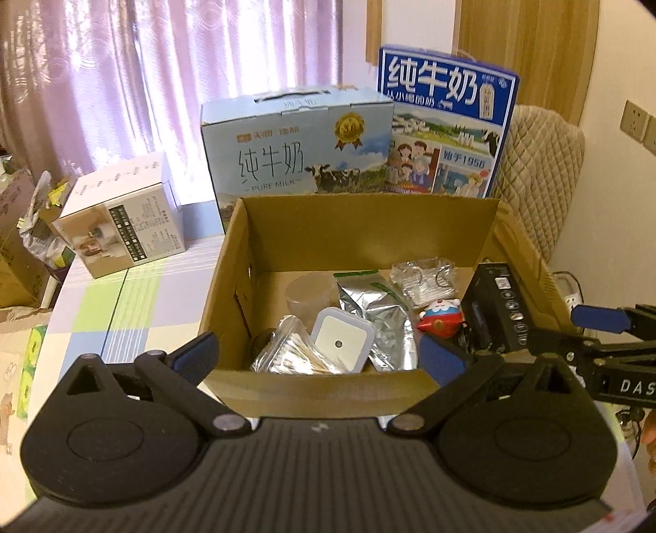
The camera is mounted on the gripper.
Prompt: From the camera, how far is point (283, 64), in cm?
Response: ~106.3 cm

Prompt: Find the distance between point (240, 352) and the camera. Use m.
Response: ~0.300 m

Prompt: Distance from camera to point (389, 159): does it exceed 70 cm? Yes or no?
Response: no

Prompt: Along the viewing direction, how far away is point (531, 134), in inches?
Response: ~20.5 in

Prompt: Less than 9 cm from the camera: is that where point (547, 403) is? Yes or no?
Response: yes

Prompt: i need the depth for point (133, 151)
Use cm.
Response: ~114.5 cm

